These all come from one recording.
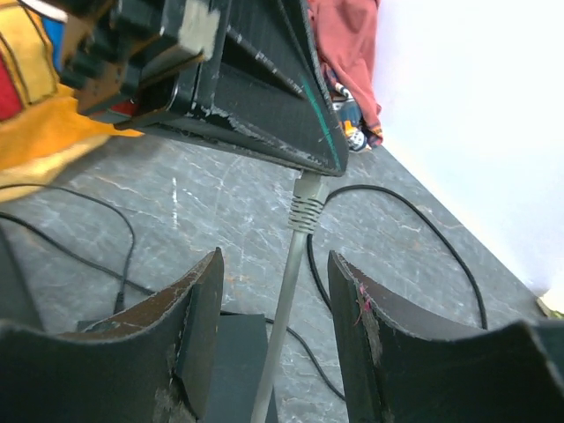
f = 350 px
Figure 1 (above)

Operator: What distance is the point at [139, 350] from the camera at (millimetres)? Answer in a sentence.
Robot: Along the camera's viewing axis, the point at [139, 350] is 59 millimetres out.
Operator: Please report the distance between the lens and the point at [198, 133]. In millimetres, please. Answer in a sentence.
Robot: The distance between the camera and the point at [198, 133] comes out to 106 millimetres.
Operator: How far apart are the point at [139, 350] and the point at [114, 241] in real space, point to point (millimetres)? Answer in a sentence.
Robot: The direct distance between the point at [139, 350] and the point at [114, 241] works out to 305 millimetres.
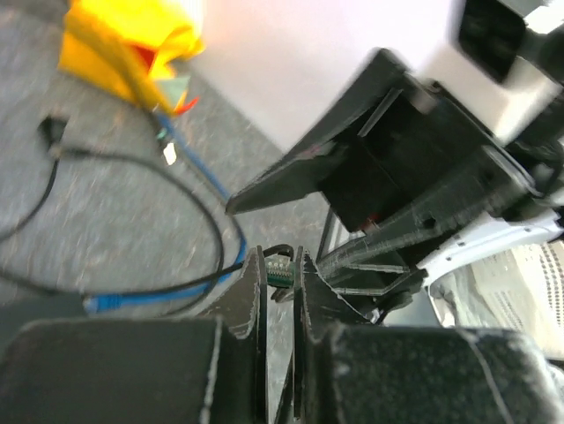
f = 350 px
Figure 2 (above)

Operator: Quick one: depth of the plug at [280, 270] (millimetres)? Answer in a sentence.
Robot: From the look of it, the plug at [280, 270] is 116 millimetres from the camera.
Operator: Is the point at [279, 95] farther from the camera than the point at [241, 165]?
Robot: Yes
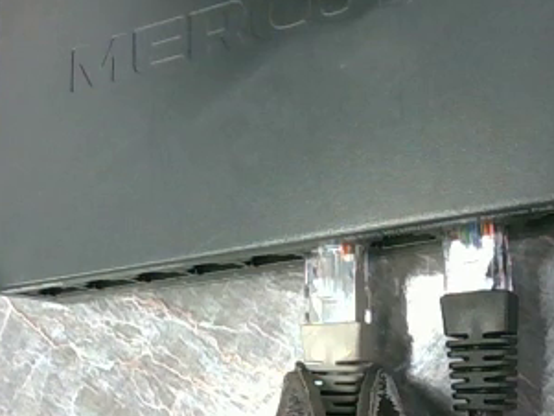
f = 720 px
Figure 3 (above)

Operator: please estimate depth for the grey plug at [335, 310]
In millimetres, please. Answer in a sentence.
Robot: From the viewpoint of this photo, the grey plug at [335, 310] is 140 millimetres away.
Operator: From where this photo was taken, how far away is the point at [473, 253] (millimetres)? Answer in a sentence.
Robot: From where the picture was taken, the point at [473, 253] is about 129 millimetres away.
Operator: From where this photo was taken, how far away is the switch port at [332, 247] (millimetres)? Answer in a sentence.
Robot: From the viewpoint of this photo, the switch port at [332, 247] is 141 millimetres away.
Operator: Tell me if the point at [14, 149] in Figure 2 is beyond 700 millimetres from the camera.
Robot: No
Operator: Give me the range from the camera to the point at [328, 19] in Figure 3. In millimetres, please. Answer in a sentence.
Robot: The z-distance from the camera to the point at [328, 19] in Figure 3 is 146 millimetres.
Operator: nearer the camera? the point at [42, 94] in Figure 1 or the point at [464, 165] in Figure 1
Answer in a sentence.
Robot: Between the point at [42, 94] in Figure 1 and the point at [464, 165] in Figure 1, the one closer to the camera is the point at [42, 94] in Figure 1.
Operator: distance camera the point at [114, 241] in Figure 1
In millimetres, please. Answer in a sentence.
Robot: From the lens, the point at [114, 241] in Figure 1 is about 331 millimetres away.
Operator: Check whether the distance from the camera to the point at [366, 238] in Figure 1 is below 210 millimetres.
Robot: No
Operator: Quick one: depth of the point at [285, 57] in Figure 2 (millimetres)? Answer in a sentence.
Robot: The distance between the lens and the point at [285, 57] in Figure 2 is 664 millimetres.
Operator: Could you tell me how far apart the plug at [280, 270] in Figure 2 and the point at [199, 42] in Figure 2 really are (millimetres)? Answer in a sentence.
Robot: The actual distance between the plug at [280, 270] in Figure 2 and the point at [199, 42] in Figure 2 is close to 659 millimetres.
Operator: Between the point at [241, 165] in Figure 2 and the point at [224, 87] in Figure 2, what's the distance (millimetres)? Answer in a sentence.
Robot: The 3D distance between the point at [241, 165] in Figure 2 and the point at [224, 87] in Figure 2 comes to 218 millimetres.
